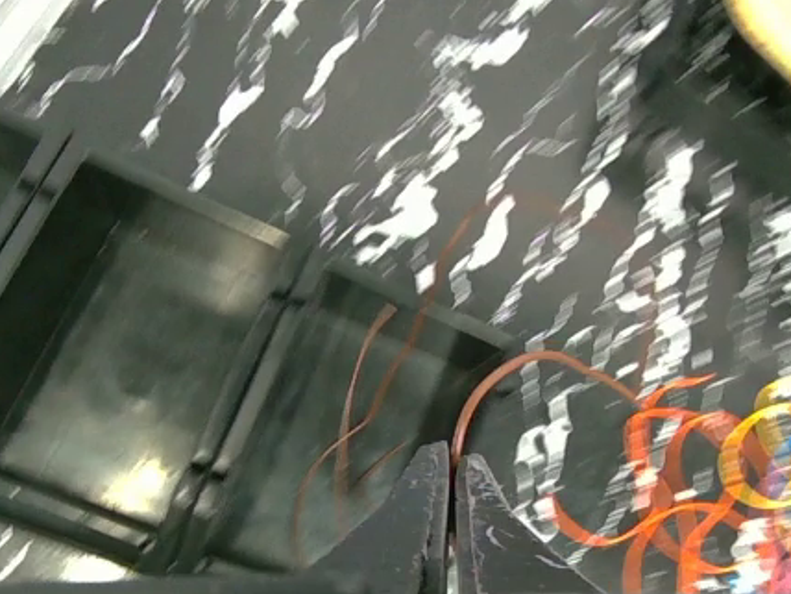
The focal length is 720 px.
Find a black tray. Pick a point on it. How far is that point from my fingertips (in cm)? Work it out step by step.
Where the fingertips would meet: pixel (457, 474), depth ≈ 14.9 cm
Black tray: pixel (71, 411), depth ≈ 37.8 cm
Ahead = object depth - fingertip depth = 37.8 - 14.9 = 22.9 cm
Right of the fingertips ≈ -20.7 cm
Down from the fingertips ≈ -0.3 cm
Straight-line distance = √(ahead² + right² + down²) = √(22.9² + (-20.7)² + (-0.3)²) = 30.9 cm
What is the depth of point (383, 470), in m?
0.417
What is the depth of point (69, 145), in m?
0.328
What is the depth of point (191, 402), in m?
0.396
